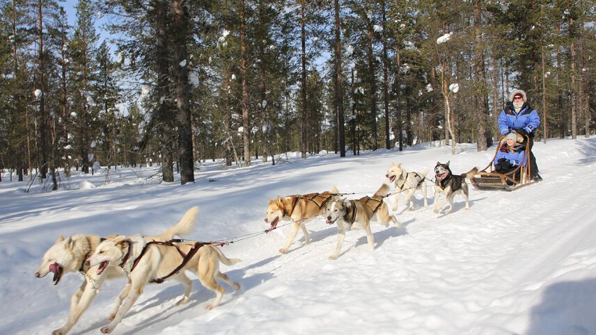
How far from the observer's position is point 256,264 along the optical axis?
529cm

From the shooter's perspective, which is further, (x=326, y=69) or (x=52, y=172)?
(x=326, y=69)

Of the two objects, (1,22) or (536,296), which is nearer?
(536,296)

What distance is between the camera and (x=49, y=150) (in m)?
14.6

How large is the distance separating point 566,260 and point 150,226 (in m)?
6.24

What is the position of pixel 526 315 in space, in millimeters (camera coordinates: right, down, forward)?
(1634, 1057, 2307)

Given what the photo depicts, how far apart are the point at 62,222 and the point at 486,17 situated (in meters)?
21.9

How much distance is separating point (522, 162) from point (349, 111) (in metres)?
27.1

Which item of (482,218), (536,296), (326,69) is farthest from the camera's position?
(326,69)

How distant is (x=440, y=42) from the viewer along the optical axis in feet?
54.3

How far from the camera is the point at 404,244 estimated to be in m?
5.08

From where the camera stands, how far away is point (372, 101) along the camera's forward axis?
30.0 metres

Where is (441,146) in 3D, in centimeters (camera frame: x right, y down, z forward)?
(1122, -166, 2531)

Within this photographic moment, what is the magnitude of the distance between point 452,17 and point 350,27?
575 centimetres

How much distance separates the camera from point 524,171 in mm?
9133

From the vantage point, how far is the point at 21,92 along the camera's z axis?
23.0m

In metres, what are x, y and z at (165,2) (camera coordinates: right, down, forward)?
(-4.70, -5.86, 11.44)

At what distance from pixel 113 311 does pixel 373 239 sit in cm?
407

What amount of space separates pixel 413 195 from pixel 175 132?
9.43 m

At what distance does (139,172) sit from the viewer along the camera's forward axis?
75.5ft

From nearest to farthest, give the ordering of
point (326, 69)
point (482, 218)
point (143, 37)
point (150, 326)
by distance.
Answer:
point (150, 326) < point (482, 218) < point (143, 37) < point (326, 69)

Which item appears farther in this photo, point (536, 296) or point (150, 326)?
point (150, 326)

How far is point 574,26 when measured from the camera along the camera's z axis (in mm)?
24969
